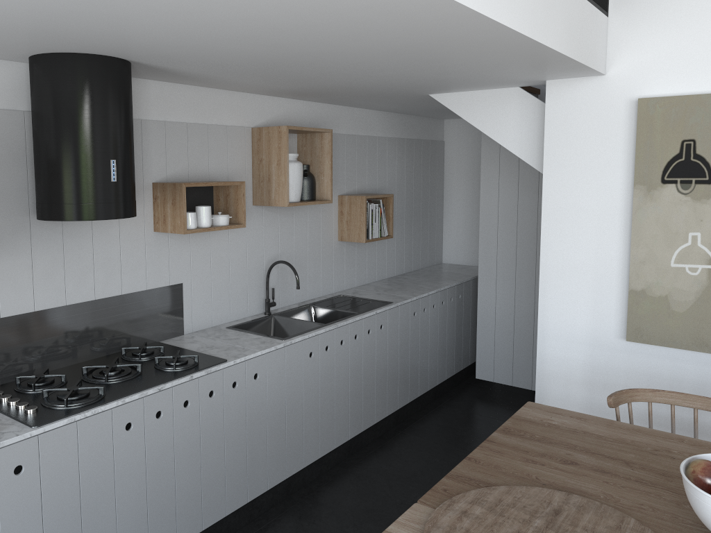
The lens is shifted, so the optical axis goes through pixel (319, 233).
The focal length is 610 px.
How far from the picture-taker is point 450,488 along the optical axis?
1.79m

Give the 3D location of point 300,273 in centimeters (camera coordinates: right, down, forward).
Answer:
(-14, 28, 429)

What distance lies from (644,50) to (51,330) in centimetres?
315

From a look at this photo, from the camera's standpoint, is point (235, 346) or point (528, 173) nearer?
point (235, 346)

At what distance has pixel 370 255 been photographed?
16.4 feet

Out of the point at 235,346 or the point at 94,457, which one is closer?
the point at 94,457

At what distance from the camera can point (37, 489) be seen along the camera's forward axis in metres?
2.24

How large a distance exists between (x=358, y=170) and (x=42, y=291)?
8.67ft

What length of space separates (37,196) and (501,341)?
3.62 metres

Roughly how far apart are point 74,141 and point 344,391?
2.20 meters

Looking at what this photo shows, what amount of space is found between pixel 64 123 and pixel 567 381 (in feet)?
9.39

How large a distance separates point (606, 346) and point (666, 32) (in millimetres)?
1601

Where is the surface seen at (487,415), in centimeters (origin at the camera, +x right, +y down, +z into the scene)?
(124, 135, 454)

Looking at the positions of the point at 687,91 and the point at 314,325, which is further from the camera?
the point at 314,325

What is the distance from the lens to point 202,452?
287 centimetres

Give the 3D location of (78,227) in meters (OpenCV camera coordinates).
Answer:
(-1.15, -0.03, 2.92)

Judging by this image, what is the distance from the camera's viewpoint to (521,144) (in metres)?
3.59

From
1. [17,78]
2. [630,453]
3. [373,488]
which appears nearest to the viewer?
[630,453]

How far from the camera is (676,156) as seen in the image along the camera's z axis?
2926 mm

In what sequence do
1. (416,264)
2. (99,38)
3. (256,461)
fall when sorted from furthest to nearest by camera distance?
(416,264), (256,461), (99,38)

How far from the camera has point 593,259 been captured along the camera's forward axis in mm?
3251

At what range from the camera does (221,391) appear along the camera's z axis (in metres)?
2.95

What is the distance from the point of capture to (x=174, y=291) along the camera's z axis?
11.2 feet
